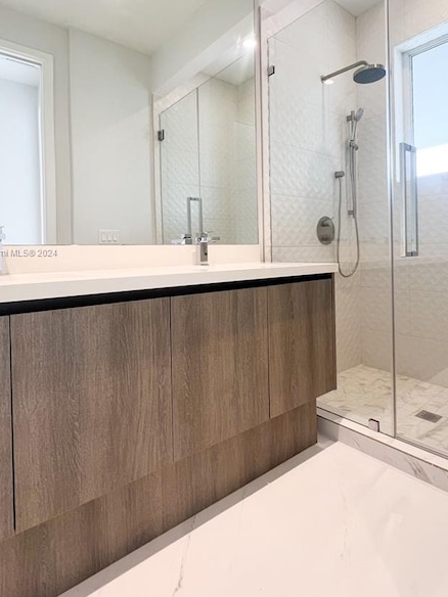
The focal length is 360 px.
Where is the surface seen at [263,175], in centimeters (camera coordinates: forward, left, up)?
(200, -24, 73)

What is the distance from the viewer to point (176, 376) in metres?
1.10

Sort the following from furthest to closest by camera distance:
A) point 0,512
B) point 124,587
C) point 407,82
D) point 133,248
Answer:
point 407,82 > point 133,248 > point 124,587 > point 0,512

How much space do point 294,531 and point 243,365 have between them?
53cm

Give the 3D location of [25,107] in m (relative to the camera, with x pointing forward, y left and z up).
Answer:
(1.27, 0.72, 0.70)

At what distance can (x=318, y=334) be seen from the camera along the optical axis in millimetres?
1511

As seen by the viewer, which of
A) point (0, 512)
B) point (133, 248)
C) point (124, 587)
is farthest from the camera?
point (133, 248)

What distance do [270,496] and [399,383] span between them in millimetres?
924

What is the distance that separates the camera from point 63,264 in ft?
4.51

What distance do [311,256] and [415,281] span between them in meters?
0.62

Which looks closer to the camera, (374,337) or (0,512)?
(0,512)

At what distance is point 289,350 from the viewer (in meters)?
1.40

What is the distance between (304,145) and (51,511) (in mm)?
2121

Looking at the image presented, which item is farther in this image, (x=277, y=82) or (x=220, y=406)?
(x=277, y=82)

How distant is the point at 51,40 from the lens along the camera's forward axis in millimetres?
1299

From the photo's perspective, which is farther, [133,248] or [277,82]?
[277,82]

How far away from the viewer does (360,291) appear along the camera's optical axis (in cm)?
223

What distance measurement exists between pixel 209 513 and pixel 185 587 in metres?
0.28

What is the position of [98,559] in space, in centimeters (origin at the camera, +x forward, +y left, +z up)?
(114, 35, -72)

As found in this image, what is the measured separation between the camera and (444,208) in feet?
6.25

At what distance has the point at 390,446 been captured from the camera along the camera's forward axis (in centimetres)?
152

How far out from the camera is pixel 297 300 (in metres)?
1.41

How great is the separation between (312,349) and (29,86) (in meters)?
1.48
